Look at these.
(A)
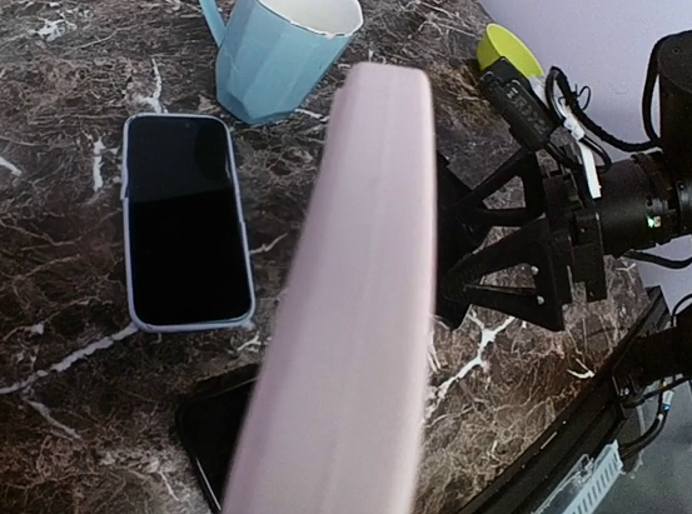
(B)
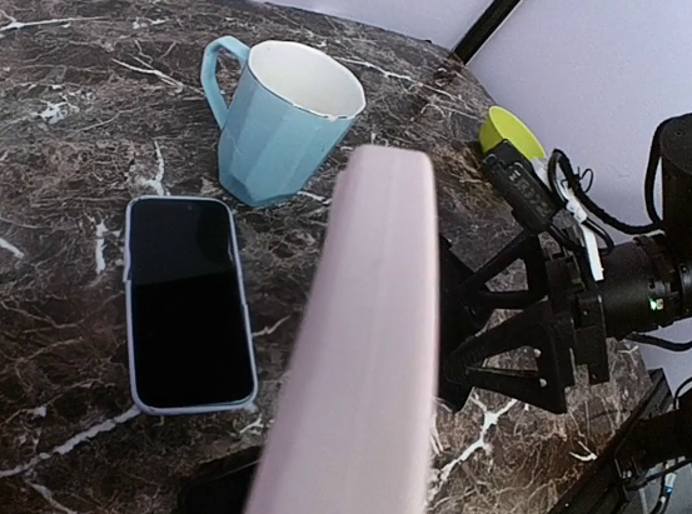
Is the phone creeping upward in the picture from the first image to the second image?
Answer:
no
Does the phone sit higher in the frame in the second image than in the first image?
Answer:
no
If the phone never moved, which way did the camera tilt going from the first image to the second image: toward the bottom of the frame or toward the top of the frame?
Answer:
toward the top of the frame
